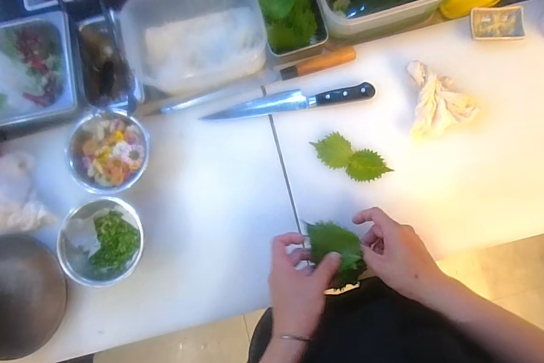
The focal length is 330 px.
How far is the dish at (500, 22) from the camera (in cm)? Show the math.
Edges: (470, 25), (523, 22)
Physical size across the line of sight ~ 9.7 cm
Size in the image = sqrt((523 - 470)**2 + (25 - 22)**2) = 53 px
Depth = focal length * physical size / size in the image = 330 * 9.7 / 53 = 60.4 cm
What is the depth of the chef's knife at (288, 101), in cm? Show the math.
Edges: (203, 116), (375, 91)
Physical size across the line of sight ~ 31.4 cm
Size in the image = sqrt((375 - 203)**2 + (116 - 91)**2) = 174 px
Depth = focal length * physical size / size in the image = 330 * 31.4 / 174 = 59.6 cm
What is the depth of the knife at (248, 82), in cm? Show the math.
Edges: (141, 114), (356, 52)
Physical size across the line of sight ~ 40.7 cm
Size in the image = sqrt((356 - 141)**2 + (114 - 52)**2) = 224 px
Depth = focal length * physical size / size in the image = 330 * 40.7 / 224 = 60.0 cm
